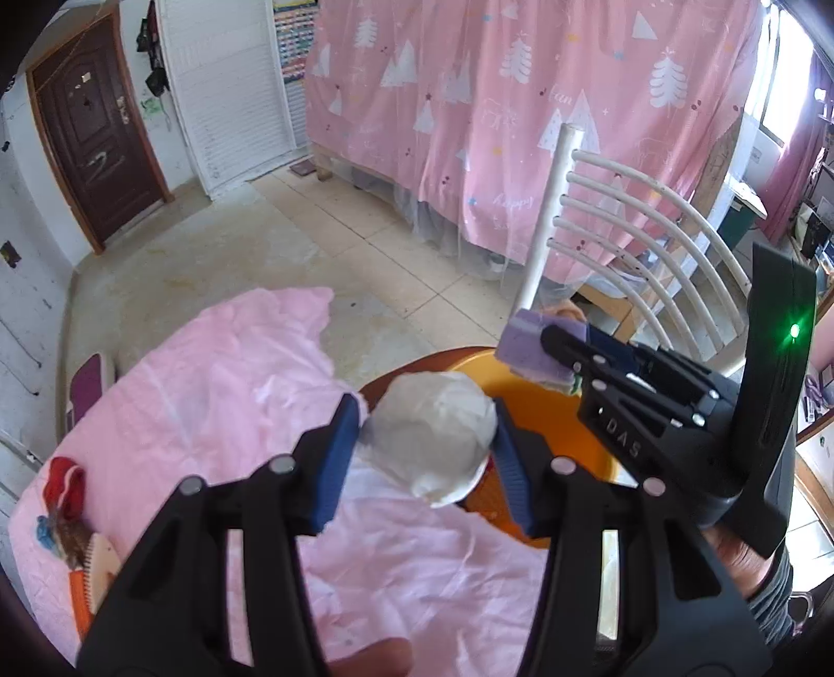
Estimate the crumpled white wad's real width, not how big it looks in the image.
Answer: Probably around 1.6 inches.
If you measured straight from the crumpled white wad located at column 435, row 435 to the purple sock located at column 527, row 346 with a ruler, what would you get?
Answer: It's about 4.5 inches.
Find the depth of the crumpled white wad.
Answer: The depth is 3.7 inches.
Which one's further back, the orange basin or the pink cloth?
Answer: Farther: the orange basin
